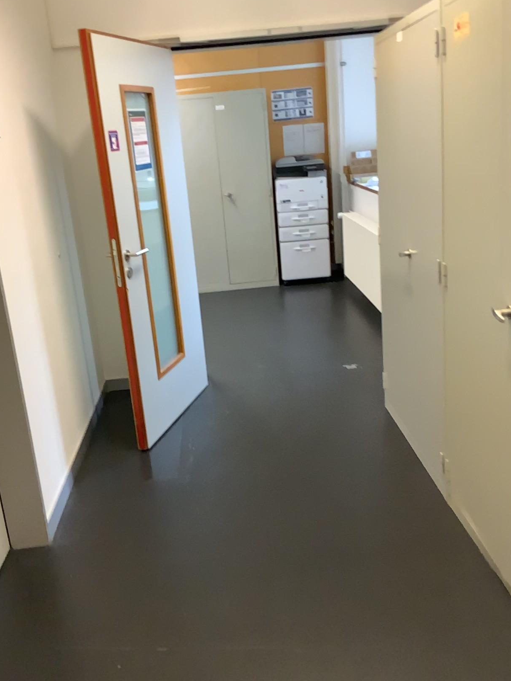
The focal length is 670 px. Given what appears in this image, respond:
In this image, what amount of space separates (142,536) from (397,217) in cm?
175

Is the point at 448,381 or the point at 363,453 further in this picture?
the point at 363,453

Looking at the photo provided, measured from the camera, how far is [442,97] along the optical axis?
2.25 meters

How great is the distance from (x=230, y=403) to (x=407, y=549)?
164 centimetres

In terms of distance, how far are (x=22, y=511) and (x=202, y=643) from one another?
0.94 m

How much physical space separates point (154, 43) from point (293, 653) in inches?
120

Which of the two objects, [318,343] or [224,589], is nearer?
[224,589]

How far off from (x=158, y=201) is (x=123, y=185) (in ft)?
1.85

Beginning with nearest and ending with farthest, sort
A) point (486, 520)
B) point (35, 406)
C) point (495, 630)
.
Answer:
point (495, 630)
point (486, 520)
point (35, 406)

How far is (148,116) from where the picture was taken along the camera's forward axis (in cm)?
342

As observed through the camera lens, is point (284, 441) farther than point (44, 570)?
Yes

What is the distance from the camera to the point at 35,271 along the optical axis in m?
2.96

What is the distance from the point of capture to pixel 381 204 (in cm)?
307

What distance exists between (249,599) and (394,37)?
2.19 metres

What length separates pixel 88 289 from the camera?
386 centimetres

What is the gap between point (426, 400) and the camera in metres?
2.83

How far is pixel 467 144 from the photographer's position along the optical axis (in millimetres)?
2091

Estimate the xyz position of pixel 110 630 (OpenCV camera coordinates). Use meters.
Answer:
(-0.47, 0.94, 2.19)

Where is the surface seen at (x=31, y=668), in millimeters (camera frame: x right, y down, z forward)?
(-682, 1000, 2057)

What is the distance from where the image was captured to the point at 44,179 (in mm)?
3336

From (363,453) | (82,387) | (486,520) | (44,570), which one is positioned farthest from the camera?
(82,387)

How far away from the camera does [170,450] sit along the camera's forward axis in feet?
11.1

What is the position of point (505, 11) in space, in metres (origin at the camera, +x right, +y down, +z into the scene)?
(0.64, -0.84, 1.71)
